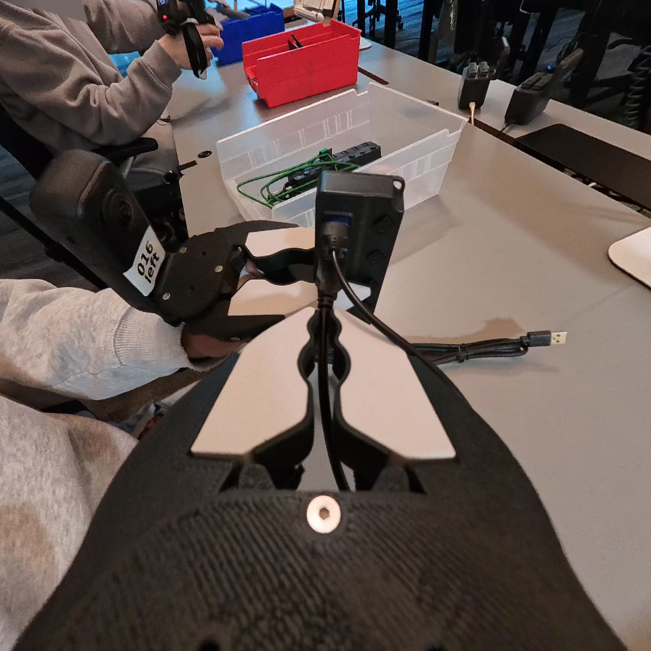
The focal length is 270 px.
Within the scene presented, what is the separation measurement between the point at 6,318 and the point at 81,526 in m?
0.209

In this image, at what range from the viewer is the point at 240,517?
50 millimetres

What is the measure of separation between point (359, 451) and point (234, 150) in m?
0.486

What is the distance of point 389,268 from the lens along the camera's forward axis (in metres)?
0.363

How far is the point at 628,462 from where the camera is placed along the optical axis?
21.7cm

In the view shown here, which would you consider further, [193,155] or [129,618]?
[193,155]

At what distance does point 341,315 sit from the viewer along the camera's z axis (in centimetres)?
12.0

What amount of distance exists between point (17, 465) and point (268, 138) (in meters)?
0.480

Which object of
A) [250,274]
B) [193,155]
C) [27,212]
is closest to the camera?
[250,274]

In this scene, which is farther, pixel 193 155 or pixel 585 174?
pixel 193 155

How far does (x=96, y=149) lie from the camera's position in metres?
0.751

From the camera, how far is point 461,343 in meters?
0.291

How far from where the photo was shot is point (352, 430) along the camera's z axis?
0.232 feet

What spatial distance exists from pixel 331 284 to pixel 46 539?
10.55 inches

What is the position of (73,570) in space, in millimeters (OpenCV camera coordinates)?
(-43, 41, 46)

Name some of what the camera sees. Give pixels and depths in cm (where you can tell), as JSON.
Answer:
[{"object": "red bin", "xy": [306, 66], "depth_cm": 70.2}, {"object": "grey table", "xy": [511, 246], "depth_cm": 35.6}, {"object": "clear bin", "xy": [405, 116]}, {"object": "hub", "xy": [370, 218], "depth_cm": 14.2}]

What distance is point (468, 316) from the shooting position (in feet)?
1.014

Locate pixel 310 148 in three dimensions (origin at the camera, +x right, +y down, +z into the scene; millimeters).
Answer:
(-27, -305, 471)
